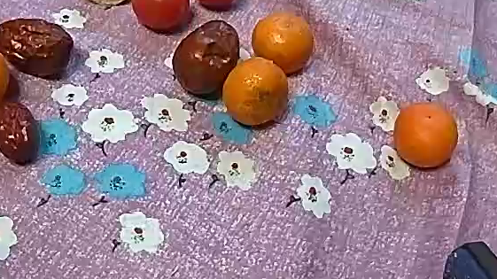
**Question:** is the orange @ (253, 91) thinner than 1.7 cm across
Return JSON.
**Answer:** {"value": false}

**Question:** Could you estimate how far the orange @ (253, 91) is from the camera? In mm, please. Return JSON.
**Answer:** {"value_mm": 257}

